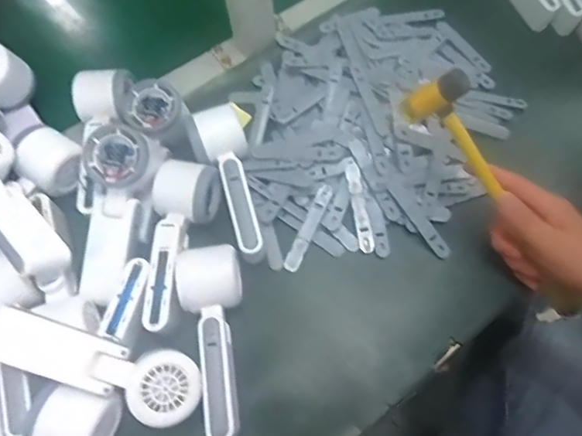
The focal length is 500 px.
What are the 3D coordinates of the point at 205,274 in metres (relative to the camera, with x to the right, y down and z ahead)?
(-0.076, 0.050, 0.450)

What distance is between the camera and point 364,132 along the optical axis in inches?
20.66

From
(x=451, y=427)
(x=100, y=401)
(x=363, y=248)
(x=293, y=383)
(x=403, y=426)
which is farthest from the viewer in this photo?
(x=403, y=426)

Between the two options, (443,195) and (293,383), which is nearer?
(293,383)

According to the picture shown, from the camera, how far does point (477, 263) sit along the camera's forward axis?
0.49m

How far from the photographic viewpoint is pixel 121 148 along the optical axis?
463mm

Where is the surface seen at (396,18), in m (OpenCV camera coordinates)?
(0.135, -0.254, 0.626)

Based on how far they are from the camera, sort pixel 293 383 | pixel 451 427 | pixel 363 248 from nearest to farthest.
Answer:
1. pixel 293 383
2. pixel 363 248
3. pixel 451 427

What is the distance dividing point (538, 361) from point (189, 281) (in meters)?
0.46

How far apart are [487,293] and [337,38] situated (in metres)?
0.34

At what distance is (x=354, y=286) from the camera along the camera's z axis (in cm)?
48.8

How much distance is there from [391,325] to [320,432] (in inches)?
4.59

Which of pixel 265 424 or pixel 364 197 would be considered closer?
pixel 265 424

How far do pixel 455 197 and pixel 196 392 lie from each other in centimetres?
31.8

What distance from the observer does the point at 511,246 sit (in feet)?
1.48

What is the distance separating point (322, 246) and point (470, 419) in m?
0.41

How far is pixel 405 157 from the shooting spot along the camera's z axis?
1.679ft

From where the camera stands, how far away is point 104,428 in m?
0.41

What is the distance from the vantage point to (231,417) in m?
0.41

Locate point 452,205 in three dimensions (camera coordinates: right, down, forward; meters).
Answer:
(0.170, -0.013, 0.512)

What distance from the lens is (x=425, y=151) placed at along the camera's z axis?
1.694 feet

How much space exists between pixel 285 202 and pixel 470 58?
0.988 feet

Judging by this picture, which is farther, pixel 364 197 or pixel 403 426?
pixel 403 426
